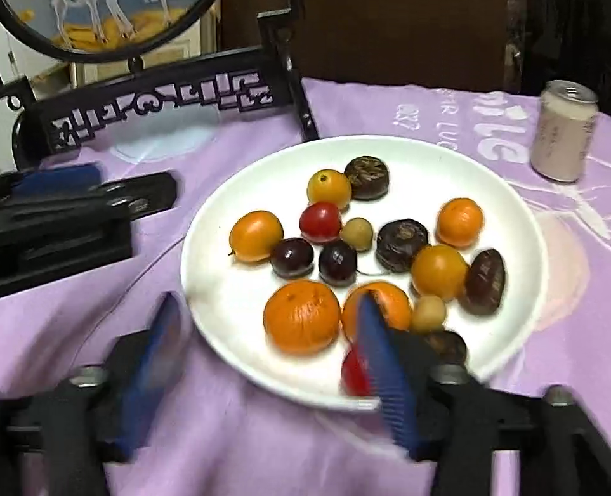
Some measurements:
Tell me which of the spot at column 326, row 422 and the spot at column 164, row 266 sits nearer to the lens.
The spot at column 326, row 422.
Of the two, the spot at column 260, row 325 and the spot at column 461, row 122, which one is farther back?
The spot at column 461, row 122.
What's the range from the camera to the spot at column 385, row 214, in cm?
About 31.6 centimetres.
Give me the range from the camera to the spot at column 193, row 236. Give it in cm.
About 27.8 centimetres.
What's the depth of the spot at column 335, row 225 in this frame, in cm?
About 28.4 centimetres.
Please give distance of the spot at column 260, row 325 from the spot at column 326, row 422. Give it in cm.
About 7.8 centimetres.
How far is the spot at column 385, row 214 located from the spot at column 164, row 266, in cm?
About 18.5 centimetres.
